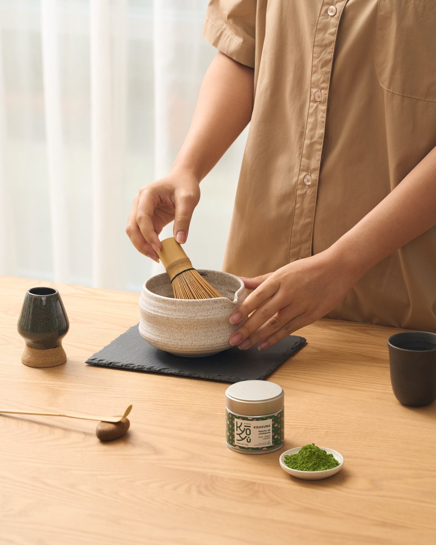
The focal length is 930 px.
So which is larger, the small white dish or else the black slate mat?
black slate mat
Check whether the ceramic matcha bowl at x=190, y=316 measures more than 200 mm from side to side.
No
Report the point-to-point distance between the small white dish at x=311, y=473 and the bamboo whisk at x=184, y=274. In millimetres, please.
344
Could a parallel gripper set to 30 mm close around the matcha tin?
No
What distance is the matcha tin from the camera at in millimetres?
928
